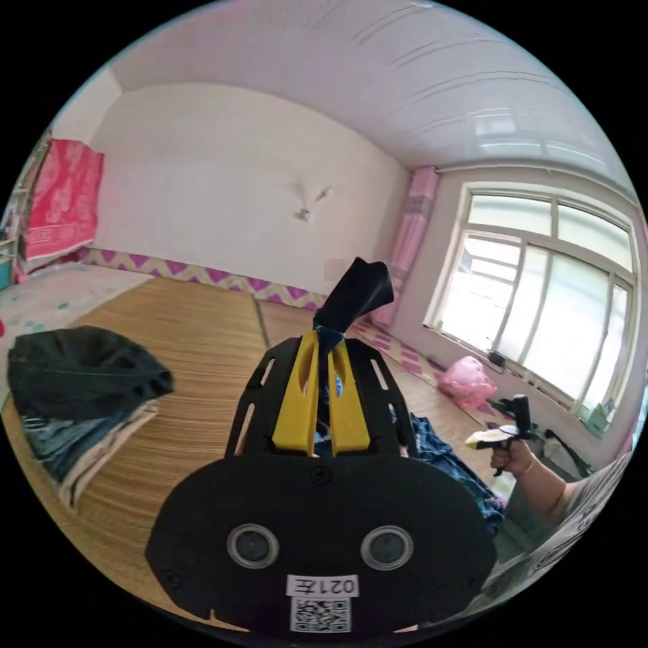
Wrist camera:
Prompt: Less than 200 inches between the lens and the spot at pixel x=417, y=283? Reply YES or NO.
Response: YES

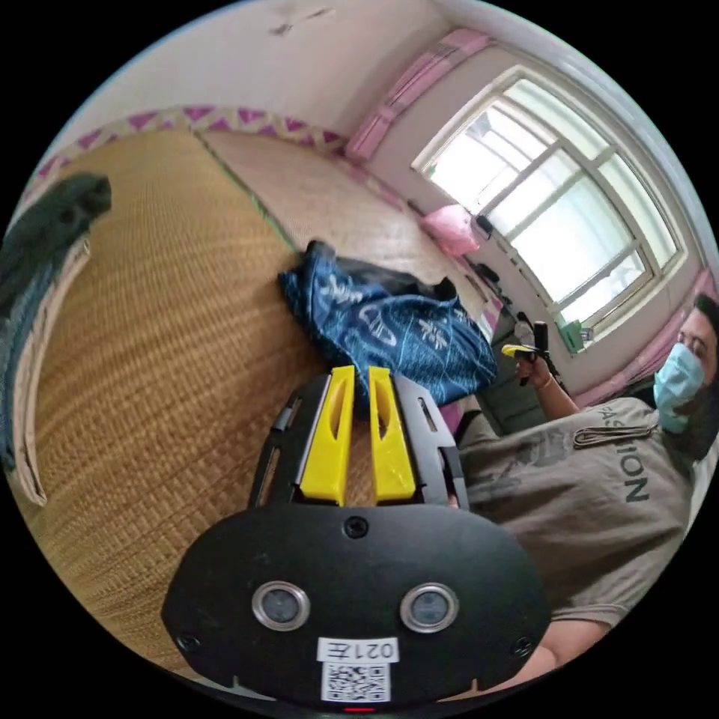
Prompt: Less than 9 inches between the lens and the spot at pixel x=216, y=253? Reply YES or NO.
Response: NO

